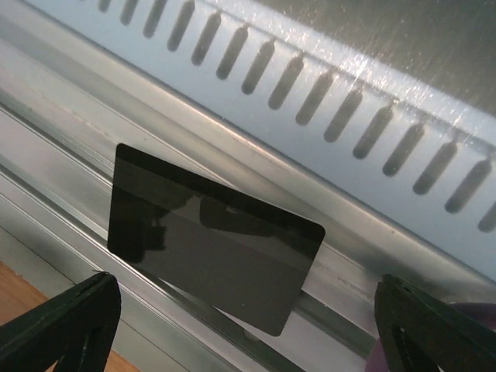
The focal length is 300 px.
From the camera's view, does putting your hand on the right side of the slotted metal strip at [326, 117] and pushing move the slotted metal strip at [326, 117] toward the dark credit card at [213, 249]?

yes

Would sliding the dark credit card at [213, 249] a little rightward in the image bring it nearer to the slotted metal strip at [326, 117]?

yes

